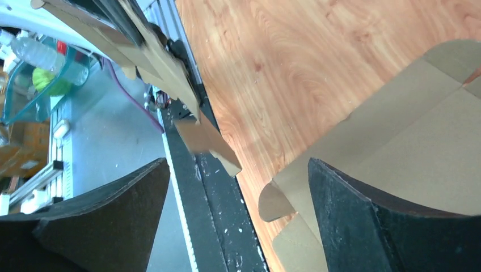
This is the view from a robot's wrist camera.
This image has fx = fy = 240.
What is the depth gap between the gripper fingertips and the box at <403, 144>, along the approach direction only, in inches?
Estimated 4.0 inches.
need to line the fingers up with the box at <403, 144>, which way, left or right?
Right for the box at <403, 144>.
